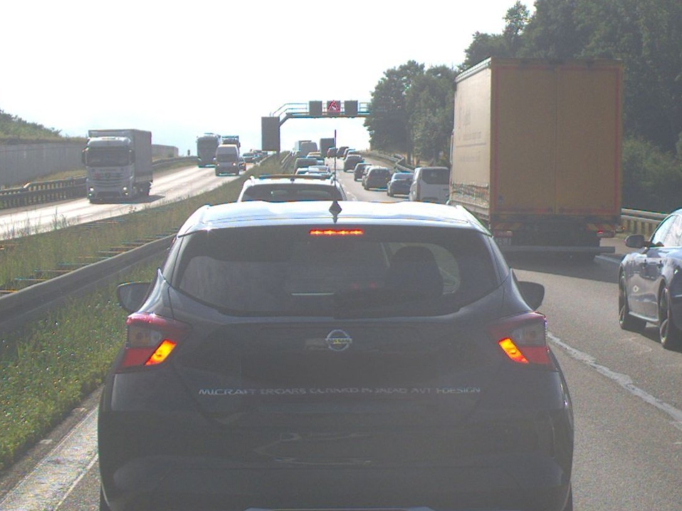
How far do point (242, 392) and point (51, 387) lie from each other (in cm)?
712

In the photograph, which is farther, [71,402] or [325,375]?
[71,402]

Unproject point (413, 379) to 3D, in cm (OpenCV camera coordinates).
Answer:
(25, 43, 748)

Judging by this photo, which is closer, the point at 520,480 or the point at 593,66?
the point at 520,480

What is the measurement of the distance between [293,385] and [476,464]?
2.27 feet

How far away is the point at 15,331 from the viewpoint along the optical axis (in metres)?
15.3

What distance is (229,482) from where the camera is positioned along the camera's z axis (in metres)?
7.54

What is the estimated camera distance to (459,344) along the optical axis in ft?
24.7

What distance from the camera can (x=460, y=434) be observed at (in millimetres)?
7539

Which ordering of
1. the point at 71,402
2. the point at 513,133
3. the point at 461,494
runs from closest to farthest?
the point at 461,494 → the point at 71,402 → the point at 513,133

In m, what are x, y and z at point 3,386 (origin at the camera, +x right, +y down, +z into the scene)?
(-2.14, 0.83, 13.71)

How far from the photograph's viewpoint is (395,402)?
747 centimetres

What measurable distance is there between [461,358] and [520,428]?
0.33 metres

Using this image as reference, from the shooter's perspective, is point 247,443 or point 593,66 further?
point 593,66

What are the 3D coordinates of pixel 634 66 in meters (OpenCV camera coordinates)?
(5.61, -3.59, 40.79)

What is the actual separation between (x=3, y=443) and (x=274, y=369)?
5040 millimetres

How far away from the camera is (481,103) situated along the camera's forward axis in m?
48.4

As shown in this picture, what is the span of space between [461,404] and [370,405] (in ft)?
1.11

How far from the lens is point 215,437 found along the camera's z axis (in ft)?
24.5

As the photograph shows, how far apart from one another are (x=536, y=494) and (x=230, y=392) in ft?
3.69

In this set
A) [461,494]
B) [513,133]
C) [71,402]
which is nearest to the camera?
[461,494]

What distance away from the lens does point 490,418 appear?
7506 millimetres

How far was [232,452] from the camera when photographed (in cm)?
763
